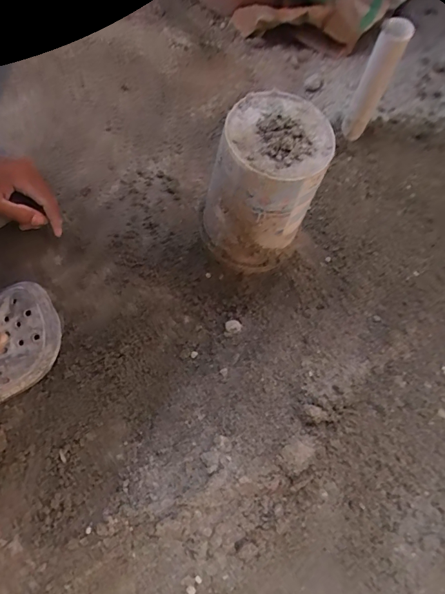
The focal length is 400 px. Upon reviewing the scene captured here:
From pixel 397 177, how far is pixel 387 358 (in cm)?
28.8

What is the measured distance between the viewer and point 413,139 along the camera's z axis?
61.1 centimetres

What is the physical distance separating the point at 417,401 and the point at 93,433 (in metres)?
0.382

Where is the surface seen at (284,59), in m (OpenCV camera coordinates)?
(0.106, -0.406, 0.680)

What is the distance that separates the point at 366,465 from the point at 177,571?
0.737 feet

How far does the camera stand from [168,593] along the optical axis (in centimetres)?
39.6

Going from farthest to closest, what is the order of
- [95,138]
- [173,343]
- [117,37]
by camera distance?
[117,37] → [95,138] → [173,343]

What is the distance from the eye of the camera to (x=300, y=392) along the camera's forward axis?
0.449 m

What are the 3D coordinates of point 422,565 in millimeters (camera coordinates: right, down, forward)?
(211, 284, 421)

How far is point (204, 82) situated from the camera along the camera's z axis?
0.675 metres

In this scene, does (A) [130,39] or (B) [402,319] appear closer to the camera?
(B) [402,319]

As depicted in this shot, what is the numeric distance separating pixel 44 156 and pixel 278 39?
440 millimetres

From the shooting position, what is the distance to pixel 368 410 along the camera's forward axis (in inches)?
18.17

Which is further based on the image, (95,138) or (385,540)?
(95,138)

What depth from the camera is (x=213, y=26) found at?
0.705 m

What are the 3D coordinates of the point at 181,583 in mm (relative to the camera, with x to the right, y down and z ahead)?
(-41, 286, 398)

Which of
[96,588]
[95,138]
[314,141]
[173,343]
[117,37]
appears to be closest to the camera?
[314,141]

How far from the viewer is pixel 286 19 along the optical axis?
63.5cm

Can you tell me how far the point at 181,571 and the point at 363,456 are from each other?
223mm

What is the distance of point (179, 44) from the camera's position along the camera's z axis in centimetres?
70.1

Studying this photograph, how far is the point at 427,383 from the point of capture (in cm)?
49.5

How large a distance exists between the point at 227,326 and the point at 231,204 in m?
0.185

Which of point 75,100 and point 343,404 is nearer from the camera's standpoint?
point 343,404
